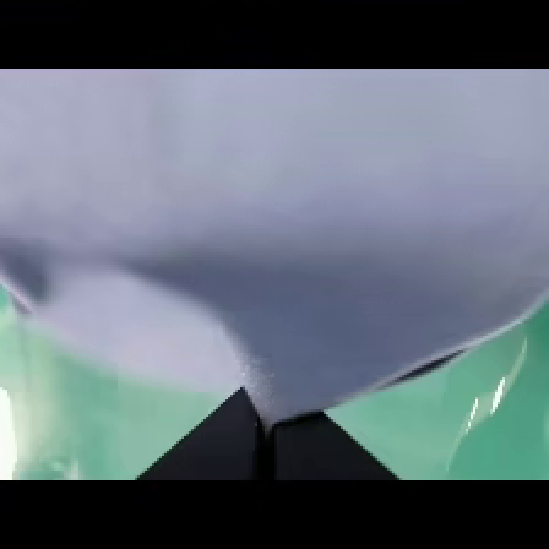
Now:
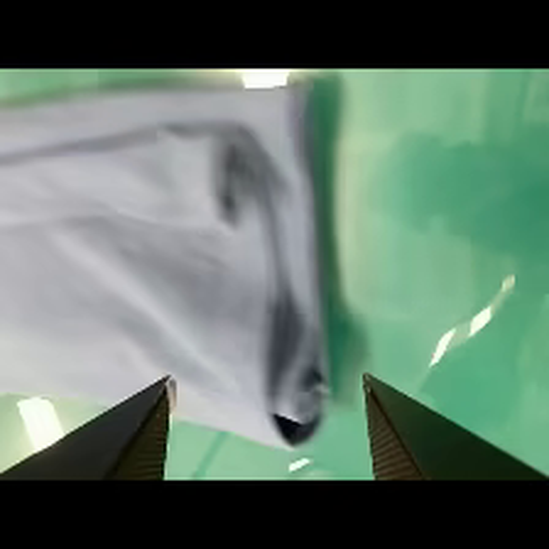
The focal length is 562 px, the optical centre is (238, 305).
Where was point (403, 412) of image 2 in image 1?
on the gripper
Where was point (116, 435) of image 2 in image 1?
on the gripper
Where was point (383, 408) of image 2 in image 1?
on the gripper
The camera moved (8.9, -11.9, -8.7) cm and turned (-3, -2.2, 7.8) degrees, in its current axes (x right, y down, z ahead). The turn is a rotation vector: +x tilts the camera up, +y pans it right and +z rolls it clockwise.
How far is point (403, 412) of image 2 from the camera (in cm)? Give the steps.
Match in image 1: it moves with the camera, so can't triangulate
Depth ~ 13.9 cm
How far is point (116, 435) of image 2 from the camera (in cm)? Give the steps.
Match in image 1: it moves with the camera, so can't triangulate
Depth ~ 12.3 cm
